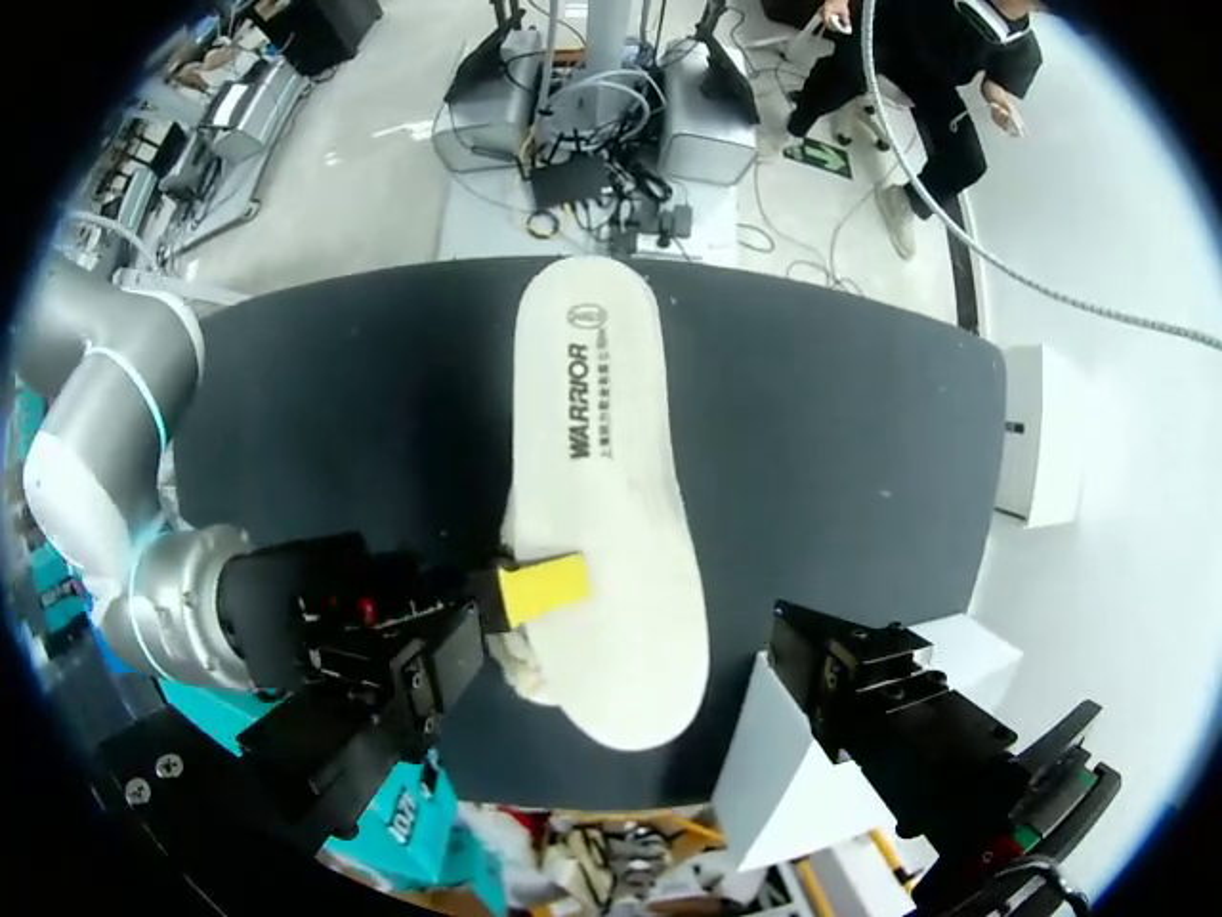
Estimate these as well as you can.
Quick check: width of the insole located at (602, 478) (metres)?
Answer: Around 0.075 m.
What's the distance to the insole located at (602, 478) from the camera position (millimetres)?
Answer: Around 173 mm.
